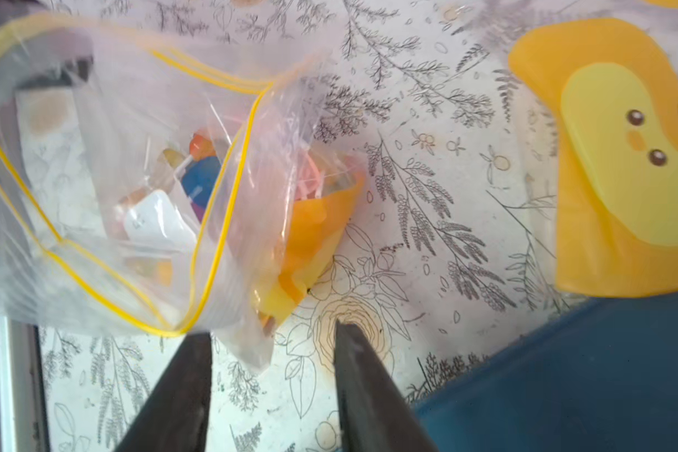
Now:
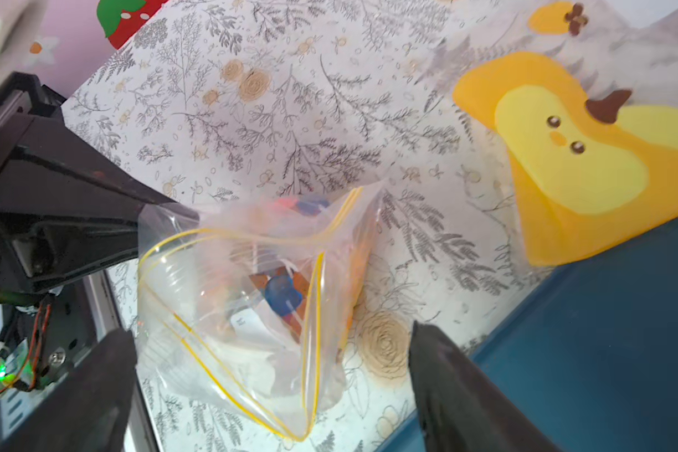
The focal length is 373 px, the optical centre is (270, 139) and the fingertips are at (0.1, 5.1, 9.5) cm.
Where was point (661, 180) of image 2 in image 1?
out of view
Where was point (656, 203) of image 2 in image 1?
out of view
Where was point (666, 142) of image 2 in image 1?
out of view
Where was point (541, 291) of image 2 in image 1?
[563, 323]
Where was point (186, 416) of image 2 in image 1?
[83, 363]
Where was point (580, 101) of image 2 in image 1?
[675, 100]
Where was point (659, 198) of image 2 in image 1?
out of view
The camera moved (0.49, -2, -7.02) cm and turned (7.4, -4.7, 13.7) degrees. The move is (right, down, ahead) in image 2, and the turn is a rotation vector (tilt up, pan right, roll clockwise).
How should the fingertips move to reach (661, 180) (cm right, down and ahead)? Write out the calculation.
Match in image 1: out of view, so can't triangulate
Estimated depth ≈ 20.3 cm
Right of the camera ≈ 21.4 cm
Down from the camera ≈ 2.1 cm
Offset = (right, down, depth) − fingertips = (21.4, 2.1, 20.3) − (0.1, 5.1, 9.5) = (21.3, -3.0, 10.8) cm
Would the fingertips close on that exact spot? no
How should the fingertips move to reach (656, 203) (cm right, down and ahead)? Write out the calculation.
Match in image 1: out of view, so can't triangulate
Estimated depth ≈ 20.1 cm
Right of the camera ≈ 20.9 cm
Down from the camera ≈ 3.2 cm
Offset = (right, down, depth) − fingertips = (20.9, 3.2, 20.1) − (0.1, 5.1, 9.5) = (20.8, -1.9, 10.6) cm
Would the fingertips close on that exact spot? no
